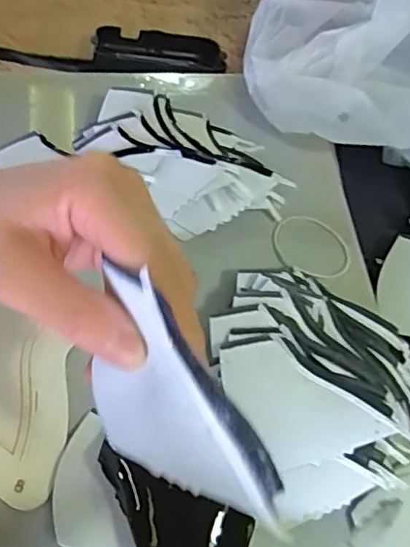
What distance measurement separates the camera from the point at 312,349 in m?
0.34

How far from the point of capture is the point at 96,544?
0.28m

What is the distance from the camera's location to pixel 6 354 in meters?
0.32

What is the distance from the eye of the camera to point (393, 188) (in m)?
0.53

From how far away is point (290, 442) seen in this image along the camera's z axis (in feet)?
1.04

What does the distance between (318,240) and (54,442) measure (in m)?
0.23

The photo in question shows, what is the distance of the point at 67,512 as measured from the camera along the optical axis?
0.28 m

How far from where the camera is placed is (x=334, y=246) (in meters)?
0.42

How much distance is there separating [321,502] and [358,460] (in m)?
0.03

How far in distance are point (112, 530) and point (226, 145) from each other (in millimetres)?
281

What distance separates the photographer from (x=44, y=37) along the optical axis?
48.4cm

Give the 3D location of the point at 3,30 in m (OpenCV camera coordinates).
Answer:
(-0.175, -0.207, 0.470)

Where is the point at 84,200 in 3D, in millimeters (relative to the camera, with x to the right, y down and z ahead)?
(-43, -25, 191)

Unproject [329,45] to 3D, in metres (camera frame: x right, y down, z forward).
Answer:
(0.078, -0.151, 0.413)

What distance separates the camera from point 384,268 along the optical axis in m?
0.47

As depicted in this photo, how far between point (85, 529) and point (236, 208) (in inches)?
8.90

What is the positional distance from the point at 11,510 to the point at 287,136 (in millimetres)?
332

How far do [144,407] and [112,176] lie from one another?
0.269ft
